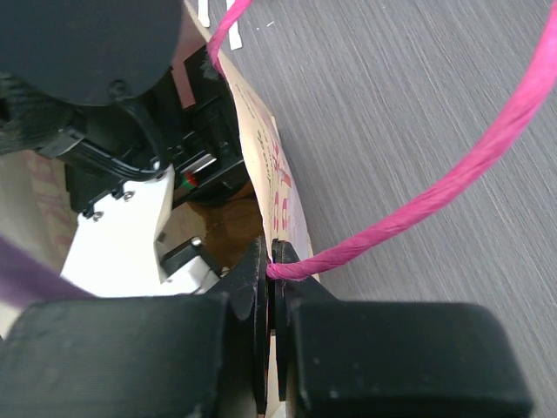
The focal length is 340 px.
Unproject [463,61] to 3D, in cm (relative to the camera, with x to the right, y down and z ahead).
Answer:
(22.2, -17.8, 40.9)

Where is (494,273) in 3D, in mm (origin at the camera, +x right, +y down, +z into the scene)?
(228, 68, 359)

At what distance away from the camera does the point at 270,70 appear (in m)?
0.424

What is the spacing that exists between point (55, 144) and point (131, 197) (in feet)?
0.134

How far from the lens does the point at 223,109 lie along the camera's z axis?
0.184 m

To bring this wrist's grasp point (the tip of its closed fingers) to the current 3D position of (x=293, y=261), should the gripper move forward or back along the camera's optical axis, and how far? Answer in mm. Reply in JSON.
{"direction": "back", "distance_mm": 33}

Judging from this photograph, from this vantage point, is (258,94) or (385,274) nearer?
(385,274)

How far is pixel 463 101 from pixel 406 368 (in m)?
0.444

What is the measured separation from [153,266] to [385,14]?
1.416 feet

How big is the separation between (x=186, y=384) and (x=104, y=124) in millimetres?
147

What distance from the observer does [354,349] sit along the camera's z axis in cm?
3.3

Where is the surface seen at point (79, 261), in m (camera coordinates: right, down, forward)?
(-0.095, 0.025, 0.160)

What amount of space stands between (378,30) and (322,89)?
107mm

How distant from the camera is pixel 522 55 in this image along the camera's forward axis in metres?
0.404

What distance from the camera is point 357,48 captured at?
42.1 centimetres

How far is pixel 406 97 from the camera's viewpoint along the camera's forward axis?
15.92 inches

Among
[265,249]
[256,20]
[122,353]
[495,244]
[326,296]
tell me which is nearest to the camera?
[122,353]

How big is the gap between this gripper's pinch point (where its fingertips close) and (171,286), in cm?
4.9

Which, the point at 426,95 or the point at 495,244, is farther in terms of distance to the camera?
the point at 426,95

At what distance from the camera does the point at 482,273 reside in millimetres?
360

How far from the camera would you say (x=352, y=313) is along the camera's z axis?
35mm

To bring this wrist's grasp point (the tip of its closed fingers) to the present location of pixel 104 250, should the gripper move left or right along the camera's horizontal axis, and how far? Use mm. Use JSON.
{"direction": "left", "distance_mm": 80}

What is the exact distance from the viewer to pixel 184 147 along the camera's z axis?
174 mm

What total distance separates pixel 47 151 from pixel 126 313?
0.468ft

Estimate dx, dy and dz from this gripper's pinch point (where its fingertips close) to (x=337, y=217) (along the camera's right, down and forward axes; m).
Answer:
(0.067, -0.008, 0.232)

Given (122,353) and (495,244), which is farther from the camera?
(495,244)

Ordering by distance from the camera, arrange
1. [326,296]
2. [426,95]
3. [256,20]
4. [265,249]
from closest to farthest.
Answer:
1. [326,296]
2. [265,249]
3. [426,95]
4. [256,20]
